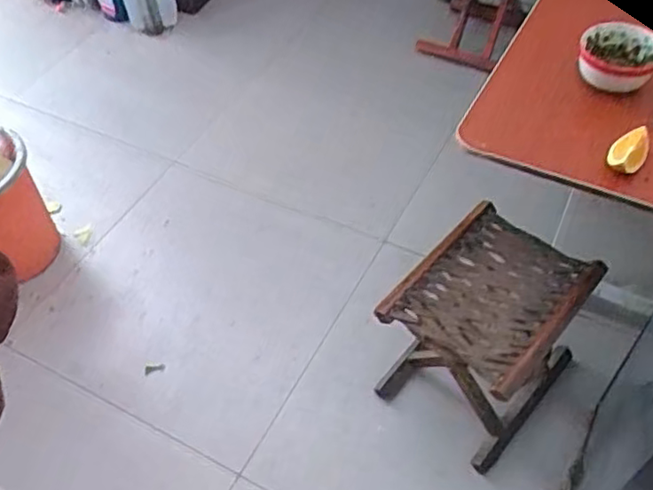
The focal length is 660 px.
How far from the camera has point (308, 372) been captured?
49.90 inches

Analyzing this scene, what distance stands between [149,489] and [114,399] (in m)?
0.19

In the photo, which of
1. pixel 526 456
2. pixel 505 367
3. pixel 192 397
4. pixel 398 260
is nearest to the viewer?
pixel 505 367

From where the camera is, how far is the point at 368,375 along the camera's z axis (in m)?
1.25

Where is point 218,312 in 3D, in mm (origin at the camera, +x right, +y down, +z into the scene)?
(-229, 142, 1405)

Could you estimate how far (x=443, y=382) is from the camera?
121.4cm

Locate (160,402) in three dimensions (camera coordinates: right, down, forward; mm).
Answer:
(-313, 296, 1249)

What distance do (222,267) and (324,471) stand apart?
0.54 meters

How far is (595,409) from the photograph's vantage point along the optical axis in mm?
1159

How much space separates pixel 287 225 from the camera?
151.8 cm

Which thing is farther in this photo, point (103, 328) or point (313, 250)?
point (313, 250)

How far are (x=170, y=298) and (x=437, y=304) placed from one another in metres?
0.67

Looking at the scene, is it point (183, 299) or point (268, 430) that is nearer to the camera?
point (268, 430)

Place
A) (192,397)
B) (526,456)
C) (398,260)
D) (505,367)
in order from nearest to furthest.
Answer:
(505,367) → (526,456) → (192,397) → (398,260)

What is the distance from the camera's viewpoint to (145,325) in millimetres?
1379

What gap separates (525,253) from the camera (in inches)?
41.99

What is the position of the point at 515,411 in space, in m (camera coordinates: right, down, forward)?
(0.333, 0.294, 1.167)

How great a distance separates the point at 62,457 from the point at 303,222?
69.2 centimetres

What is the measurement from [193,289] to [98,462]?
0.43 m

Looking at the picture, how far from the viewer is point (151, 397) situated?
49.41 inches

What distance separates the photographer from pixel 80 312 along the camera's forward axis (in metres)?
1.35

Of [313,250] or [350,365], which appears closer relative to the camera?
[350,365]

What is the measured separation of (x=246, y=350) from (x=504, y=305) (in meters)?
0.54
